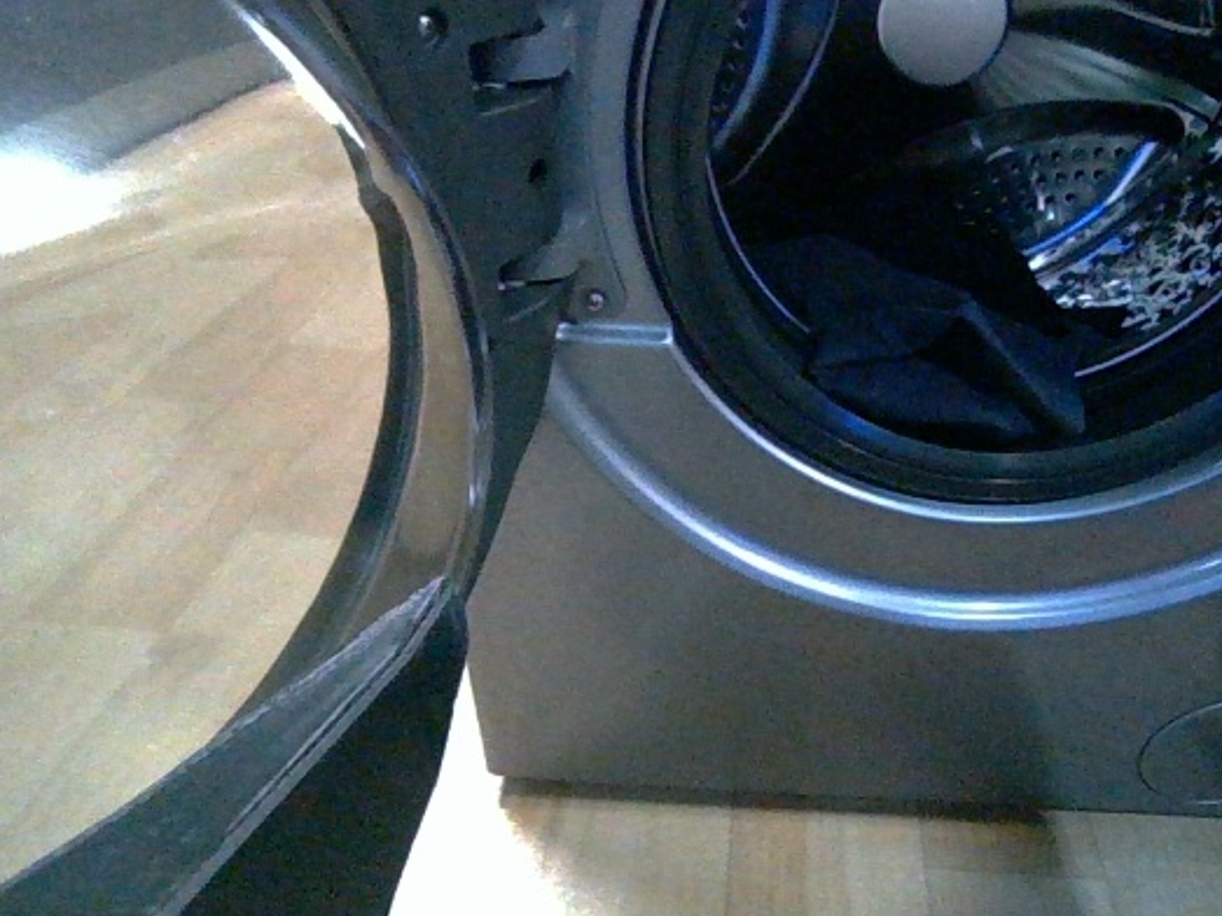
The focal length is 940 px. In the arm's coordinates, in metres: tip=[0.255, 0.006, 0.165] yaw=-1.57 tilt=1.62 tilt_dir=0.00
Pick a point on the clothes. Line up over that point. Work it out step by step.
Clothes: pixel (935, 349)
Spot straight below the gripper: below the picture
Error right in the picture ≈ 0.096 m
Error up in the picture ≈ 0.383 m
Picture right, in the arm's axes = (cos(yaw), sin(yaw)) = (cos(-1.57), sin(-1.57)) = (0.001, -1.000)
Picture up, in the arm's axes = (-sin(yaw), cos(yaw)) = (1.000, 0.001)
Move = error right * picture right + error up * picture up = 0.096 * (0.001, -1.000) + 0.383 * (1.000, 0.001) = (0.383, -0.096) m
Target = tip + move = (0.255, 0.006) + (0.383, -0.096) = (0.638, -0.090) m
Length of the move = sqrt(0.383^2 + (-0.096)^2) = 0.395 m
Lined up before the move (within 0.02 m)? 0.395 >= 0.02, so no
